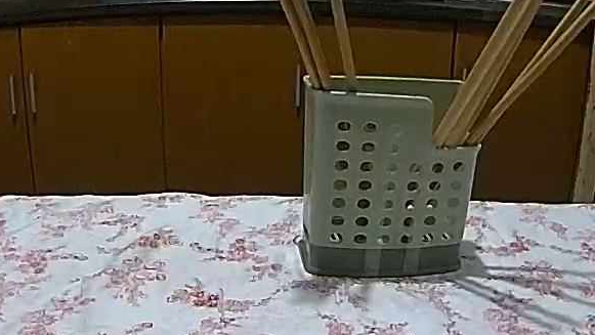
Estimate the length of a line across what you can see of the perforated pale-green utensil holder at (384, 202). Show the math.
Actual size ≈ 13.1 cm
Edges: (303, 174), (472, 180)
Size in the image = √((472 − 303)² + (180 − 174)²) = 169 px
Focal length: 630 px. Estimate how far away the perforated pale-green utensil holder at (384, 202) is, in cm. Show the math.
Distance from the camera = focal length × actual size / size in the image = 630 × 13.1 / 169 = 48.8 cm
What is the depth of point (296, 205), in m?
0.613
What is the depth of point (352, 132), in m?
0.436
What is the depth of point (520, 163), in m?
1.667
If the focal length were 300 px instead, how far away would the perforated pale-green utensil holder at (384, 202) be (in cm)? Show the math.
Distance from the camera = focal length × actual size / size in the image = 300 × 13.1 / 169 = 23.3 cm
